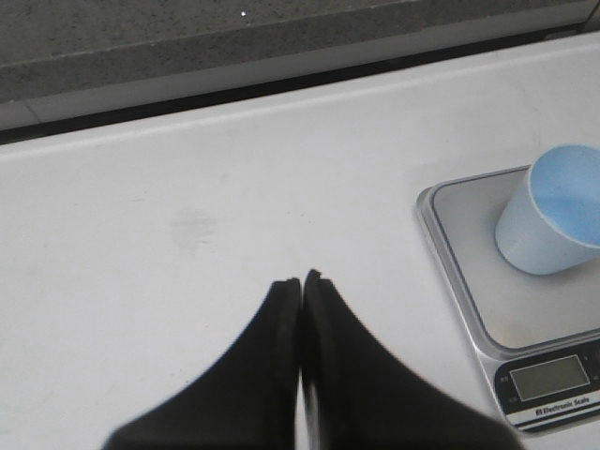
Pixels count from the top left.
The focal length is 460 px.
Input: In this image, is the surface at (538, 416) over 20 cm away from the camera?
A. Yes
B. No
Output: A
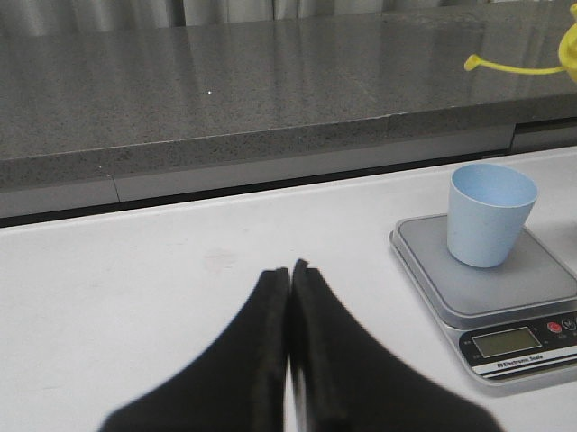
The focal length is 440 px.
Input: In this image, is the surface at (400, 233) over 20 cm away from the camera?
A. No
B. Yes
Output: B
